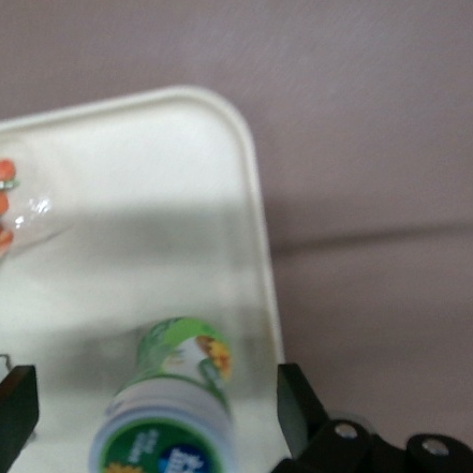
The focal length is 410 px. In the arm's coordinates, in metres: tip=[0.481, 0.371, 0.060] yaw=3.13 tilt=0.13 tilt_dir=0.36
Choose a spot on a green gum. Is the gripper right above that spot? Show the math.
Green gum: pixel (174, 420)
Where the gripper would land: (184, 304)
Error right in the picture ~ 0.007 m (measured parallel to the ground, though from here the point appears left of the landing spot)
Error up in the picture ~ -0.011 m
Picture right, in the arm's axes = (cos(yaw), sin(yaw)) = (cos(3.13), sin(3.13)) = (-1.000, 0.012)
Picture up, in the arm's axes = (-sin(yaw), cos(yaw)) = (-0.012, -1.000)
Move = error right * picture right + error up * picture up = 0.007 * (-1.000, 0.012) + (-0.011) * (-0.012, -1.000) = (-0.007, 0.011) m
Target = tip + move = (0.481, 0.371) + (-0.007, 0.011) = (0.474, 0.382) m
Length of the move = sqrt((-0.007)**2 + 0.011**2) = 0.013 m
Lined up (within 0.02 m)? 0.013 < 0.02, so yes
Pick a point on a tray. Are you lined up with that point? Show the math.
Tray: pixel (252, 183)
Where the gripper would land: (184, 304)
Error right in the picture ~ 0.035 m
Error up in the picture ~ 0.064 m
Picture right, in the arm's axes = (cos(yaw), sin(yaw)) = (cos(3.13), sin(3.13)) = (-1.000, 0.012)
Picture up, in the arm's axes = (-sin(yaw), cos(yaw)) = (-0.012, -1.000)
Move = error right * picture right + error up * picture up = 0.035 * (-1.000, 0.012) + 0.064 * (-0.012, -1.000) = (-0.036, -0.064) m
Target = tip + move = (0.481, 0.371) + (-0.036, -0.064) = (0.445, 0.307) m
Length of the move = sqrt((-0.036)**2 + (-0.064)**2) = 0.073 m
Lined up (within 0.02 m)? 0.073 >= 0.02, so no
